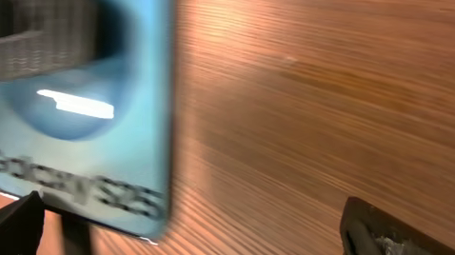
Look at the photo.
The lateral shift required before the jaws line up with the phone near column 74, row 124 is 3.1 centimeters left.
